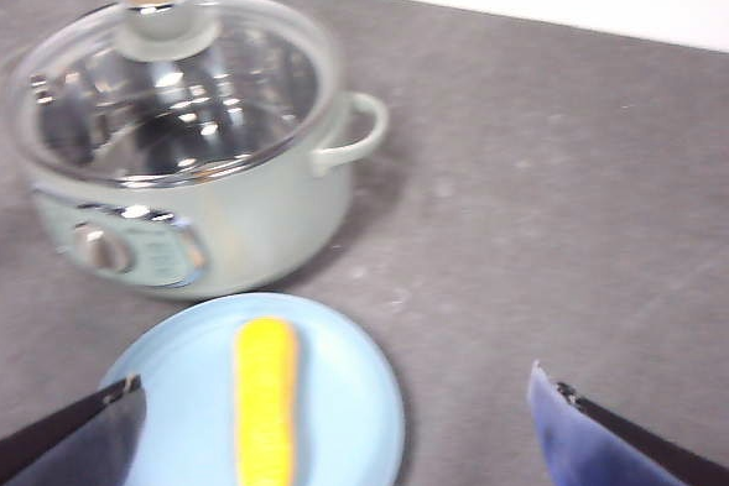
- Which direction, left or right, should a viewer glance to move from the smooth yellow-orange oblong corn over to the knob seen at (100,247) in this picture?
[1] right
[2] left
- [2]
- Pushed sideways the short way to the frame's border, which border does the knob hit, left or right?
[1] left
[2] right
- [1]
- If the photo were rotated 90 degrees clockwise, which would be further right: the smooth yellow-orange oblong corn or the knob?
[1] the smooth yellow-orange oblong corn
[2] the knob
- [2]
